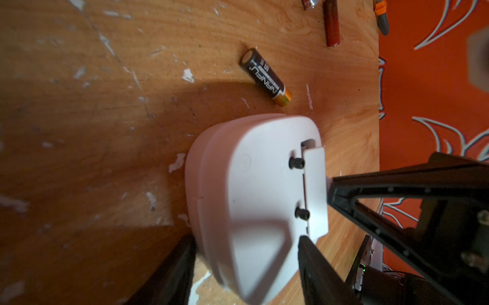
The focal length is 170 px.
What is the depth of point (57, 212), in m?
0.061
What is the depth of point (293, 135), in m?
0.099
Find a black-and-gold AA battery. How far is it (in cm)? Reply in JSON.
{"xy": [253, 64], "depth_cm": 11.2}
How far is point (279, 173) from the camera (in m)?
0.091
